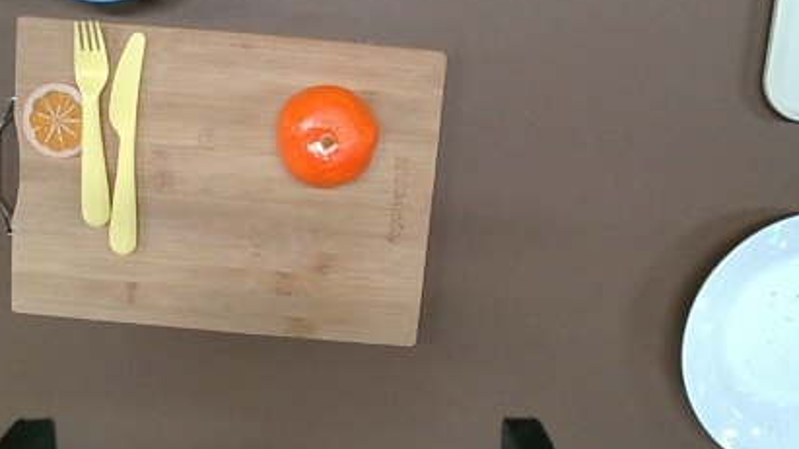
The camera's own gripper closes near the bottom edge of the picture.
The forward distance from the fingertips along the tool axis to the orange located at column 329, row 135 is 37.3 cm.
Measured left/right from the fingertips, the orange located at column 329, row 135 sits 1.0 cm right.
